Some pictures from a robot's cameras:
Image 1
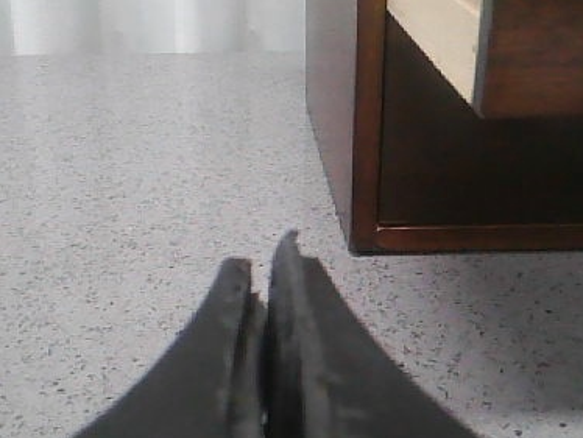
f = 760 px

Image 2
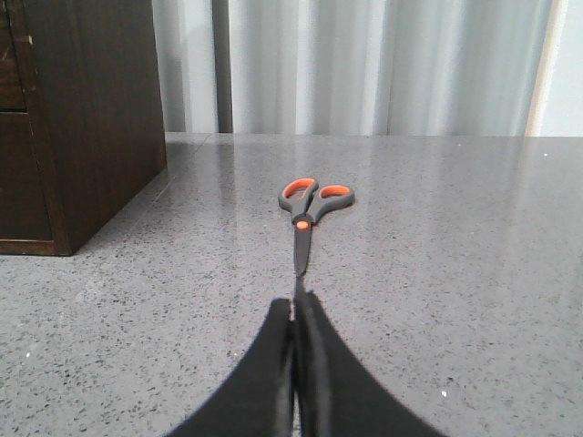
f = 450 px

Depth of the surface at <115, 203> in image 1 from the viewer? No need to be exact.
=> About 42 centimeters.
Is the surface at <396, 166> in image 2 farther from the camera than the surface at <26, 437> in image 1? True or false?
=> True.
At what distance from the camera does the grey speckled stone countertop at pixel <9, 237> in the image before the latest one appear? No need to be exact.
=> About 38 centimeters.
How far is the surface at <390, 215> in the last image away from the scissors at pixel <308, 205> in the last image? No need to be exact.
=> About 8 centimeters.
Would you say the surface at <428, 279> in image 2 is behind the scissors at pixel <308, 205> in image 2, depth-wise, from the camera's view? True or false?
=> False.
